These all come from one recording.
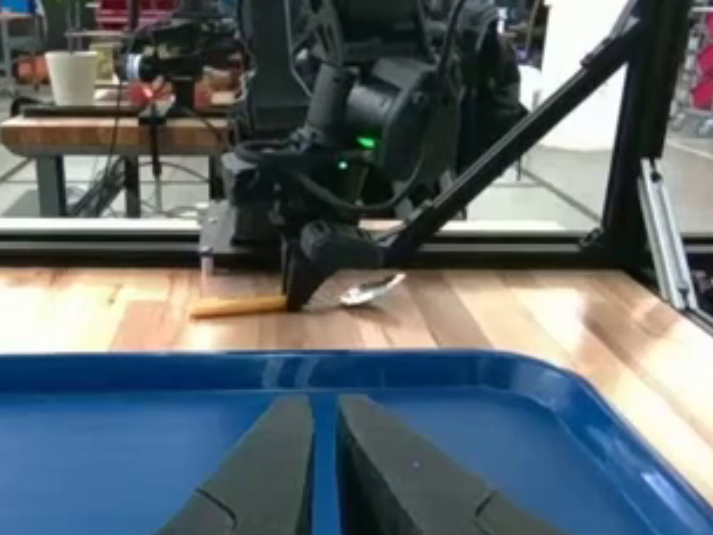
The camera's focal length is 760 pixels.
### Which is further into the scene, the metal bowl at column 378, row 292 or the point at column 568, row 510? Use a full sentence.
For the metal bowl at column 378, row 292 versus the point at column 568, row 510, the deeper object is the metal bowl at column 378, row 292.

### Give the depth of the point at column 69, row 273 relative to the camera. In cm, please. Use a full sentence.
In camera coordinates, the point at column 69, row 273 has a depth of 71.7 centimeters.

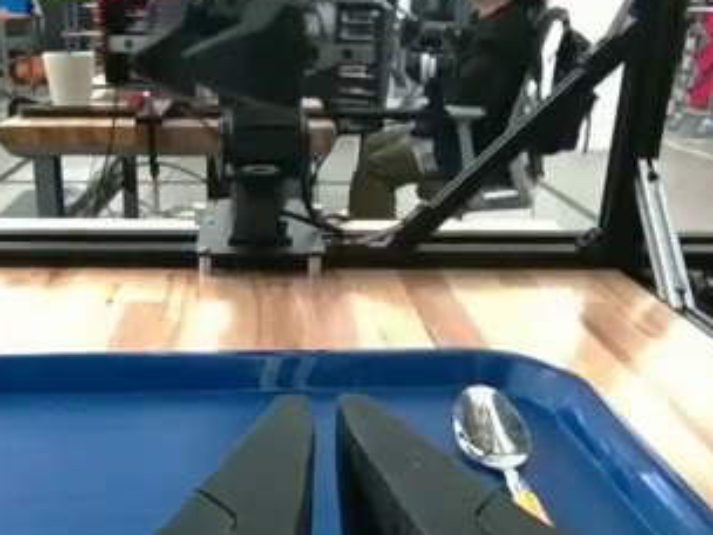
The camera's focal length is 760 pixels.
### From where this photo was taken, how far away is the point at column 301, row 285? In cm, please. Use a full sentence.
The camera depth at the point at column 301, row 285 is 71.9 centimeters.

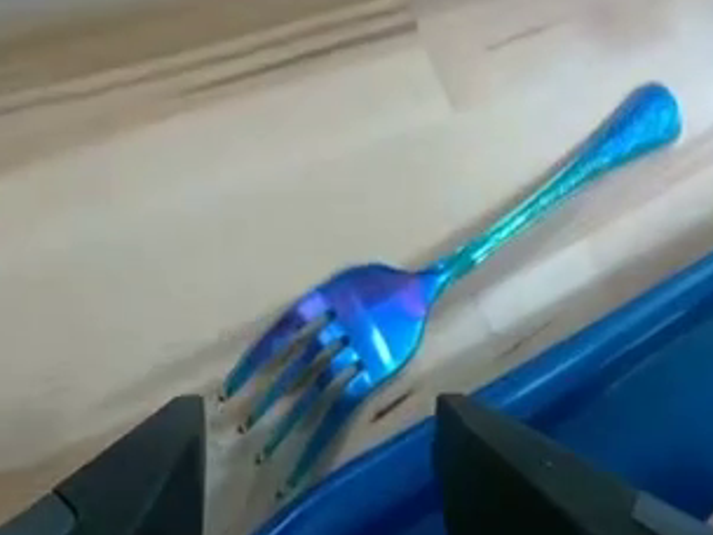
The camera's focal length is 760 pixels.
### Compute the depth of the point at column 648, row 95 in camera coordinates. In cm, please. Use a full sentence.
The camera depth at the point at column 648, row 95 is 24.8 centimeters.

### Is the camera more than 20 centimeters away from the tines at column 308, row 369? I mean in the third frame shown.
No.

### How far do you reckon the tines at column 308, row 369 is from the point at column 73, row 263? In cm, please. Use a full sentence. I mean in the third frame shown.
The vector from the tines at column 308, row 369 to the point at column 73, row 263 has a length of 4.9 centimeters.

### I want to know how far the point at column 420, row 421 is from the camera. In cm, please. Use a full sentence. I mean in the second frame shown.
The point at column 420, row 421 is at a depth of 47.1 centimeters.

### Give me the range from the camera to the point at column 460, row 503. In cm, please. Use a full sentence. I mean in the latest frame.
The depth of the point at column 460, row 503 is 9.6 centimeters.

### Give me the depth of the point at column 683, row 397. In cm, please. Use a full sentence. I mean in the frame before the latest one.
The camera's distance to the point at column 683, row 397 comes out to 54.0 centimeters.

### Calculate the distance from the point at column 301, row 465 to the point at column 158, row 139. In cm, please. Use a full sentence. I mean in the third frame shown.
The distance from the point at column 301, row 465 to the point at column 158, row 139 is 6.8 centimeters.

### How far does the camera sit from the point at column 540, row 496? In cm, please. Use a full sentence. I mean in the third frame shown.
The camera's distance to the point at column 540, row 496 comes out to 7.7 centimeters.

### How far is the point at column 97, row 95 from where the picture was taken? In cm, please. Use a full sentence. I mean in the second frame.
The range from the camera to the point at column 97, row 95 is 188.2 centimeters.

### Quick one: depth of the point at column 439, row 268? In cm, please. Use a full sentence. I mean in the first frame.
The point at column 439, row 268 has a depth from the camera of 78.2 centimeters.

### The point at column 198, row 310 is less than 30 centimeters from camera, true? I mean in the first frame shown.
No.

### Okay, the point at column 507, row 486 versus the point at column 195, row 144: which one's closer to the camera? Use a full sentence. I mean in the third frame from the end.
Of the point at column 195, row 144 and the point at column 507, row 486, the one nearer the lens is the point at column 507, row 486.

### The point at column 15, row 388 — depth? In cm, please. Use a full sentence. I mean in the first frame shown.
The distance between the lens and the point at column 15, row 388 is 47.1 centimeters.

